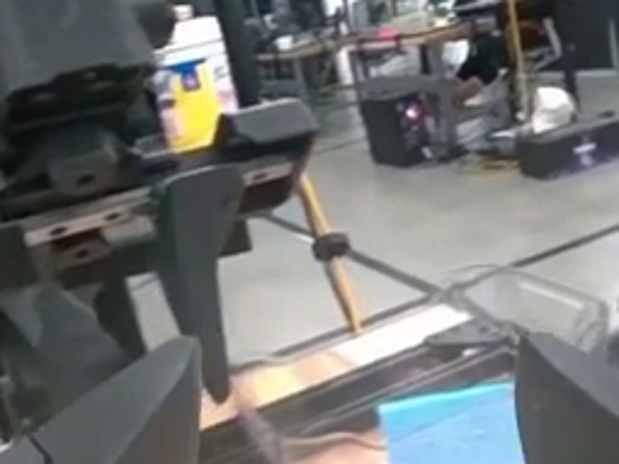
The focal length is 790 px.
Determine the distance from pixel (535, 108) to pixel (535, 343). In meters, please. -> Straight line: 4.675 meters.
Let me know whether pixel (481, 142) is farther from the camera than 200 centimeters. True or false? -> true
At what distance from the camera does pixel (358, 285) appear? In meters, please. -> I'd estimate 3.417 meters.
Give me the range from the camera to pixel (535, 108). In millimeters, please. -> Approximately 4545 millimeters.
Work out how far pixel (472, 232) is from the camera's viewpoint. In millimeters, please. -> 3737 millimeters.
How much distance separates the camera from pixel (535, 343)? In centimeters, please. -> About 10.2 centimeters.
